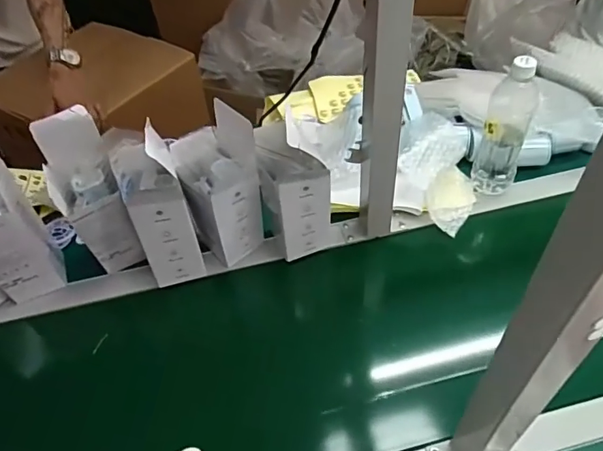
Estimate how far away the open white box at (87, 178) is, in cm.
65.5
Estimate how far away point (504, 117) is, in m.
0.696
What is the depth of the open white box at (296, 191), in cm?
66.8
